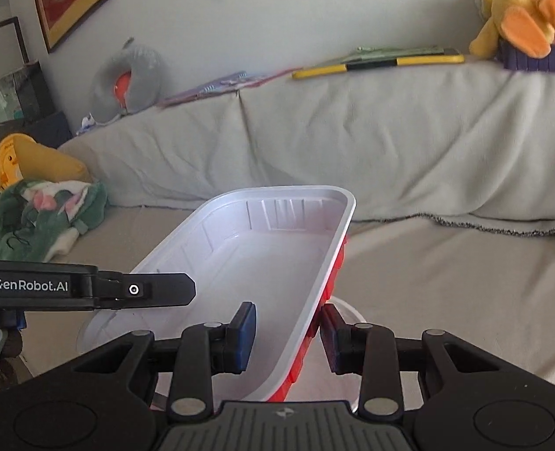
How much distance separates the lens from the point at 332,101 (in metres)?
0.572

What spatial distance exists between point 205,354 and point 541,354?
1.280ft

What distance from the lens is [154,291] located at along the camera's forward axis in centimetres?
15.6

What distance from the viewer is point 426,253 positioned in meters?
0.475

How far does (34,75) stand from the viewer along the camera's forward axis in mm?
1312

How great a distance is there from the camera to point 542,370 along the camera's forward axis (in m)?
0.247

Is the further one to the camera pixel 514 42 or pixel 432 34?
pixel 432 34

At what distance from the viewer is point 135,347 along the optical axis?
78 millimetres

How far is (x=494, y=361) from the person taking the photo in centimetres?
6.7

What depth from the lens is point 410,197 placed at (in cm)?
56.2

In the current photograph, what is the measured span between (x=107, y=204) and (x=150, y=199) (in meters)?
0.251

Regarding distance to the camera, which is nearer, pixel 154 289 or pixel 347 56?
pixel 154 289

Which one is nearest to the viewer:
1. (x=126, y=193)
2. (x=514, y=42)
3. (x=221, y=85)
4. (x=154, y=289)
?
(x=154, y=289)

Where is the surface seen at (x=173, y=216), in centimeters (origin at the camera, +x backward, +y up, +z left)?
(-86.2, 2.6, 28.3)

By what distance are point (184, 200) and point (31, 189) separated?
0.609 m

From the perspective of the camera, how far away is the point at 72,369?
0.063m

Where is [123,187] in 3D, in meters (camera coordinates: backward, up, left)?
(-1.043, 0.134, 0.534)

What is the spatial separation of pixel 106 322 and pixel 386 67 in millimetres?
545

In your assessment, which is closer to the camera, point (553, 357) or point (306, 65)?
point (553, 357)

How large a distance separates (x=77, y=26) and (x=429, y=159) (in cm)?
153.2

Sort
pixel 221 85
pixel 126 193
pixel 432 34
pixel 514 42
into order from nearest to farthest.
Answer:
pixel 514 42
pixel 432 34
pixel 221 85
pixel 126 193

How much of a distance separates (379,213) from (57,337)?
2.309 ft

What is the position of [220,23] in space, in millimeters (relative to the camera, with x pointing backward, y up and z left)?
(-833, 606, 174)
